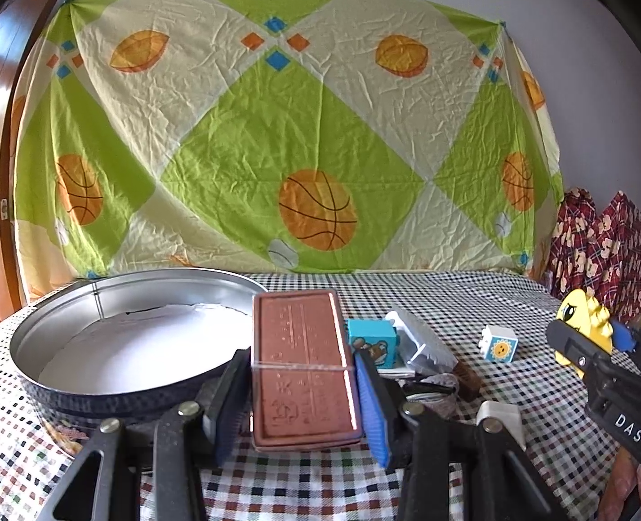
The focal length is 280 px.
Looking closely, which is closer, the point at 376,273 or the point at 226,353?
the point at 226,353

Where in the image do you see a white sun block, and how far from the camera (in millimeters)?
[498, 344], 257 millimeters

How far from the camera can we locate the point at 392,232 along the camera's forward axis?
1.857 feet

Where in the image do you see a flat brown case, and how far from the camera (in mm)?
[304, 370], 103 mm

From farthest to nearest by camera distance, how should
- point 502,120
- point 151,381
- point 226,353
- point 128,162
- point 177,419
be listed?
point 502,120 > point 128,162 > point 226,353 > point 151,381 > point 177,419

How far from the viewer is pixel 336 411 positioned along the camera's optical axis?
0.091 metres

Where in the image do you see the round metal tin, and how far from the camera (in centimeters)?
(138, 334), 26.4 centimeters

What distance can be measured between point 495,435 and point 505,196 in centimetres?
71.6

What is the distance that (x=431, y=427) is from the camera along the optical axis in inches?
2.52

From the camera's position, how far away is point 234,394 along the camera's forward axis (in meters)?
0.084

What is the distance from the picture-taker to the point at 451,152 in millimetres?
538

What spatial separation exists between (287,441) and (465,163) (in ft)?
2.147

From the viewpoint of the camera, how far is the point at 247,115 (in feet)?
1.461

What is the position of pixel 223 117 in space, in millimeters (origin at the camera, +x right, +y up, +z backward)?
(-172, 267, -434)

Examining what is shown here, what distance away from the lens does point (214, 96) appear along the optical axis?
42.1cm

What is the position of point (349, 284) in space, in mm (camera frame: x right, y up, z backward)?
(53, -44, -511)

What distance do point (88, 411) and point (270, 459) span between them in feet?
0.381

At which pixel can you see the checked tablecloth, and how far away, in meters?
(309,496), 0.114 meters

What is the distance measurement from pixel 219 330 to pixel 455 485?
0.277 m

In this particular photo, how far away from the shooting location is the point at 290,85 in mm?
446

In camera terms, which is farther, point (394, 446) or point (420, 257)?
point (420, 257)
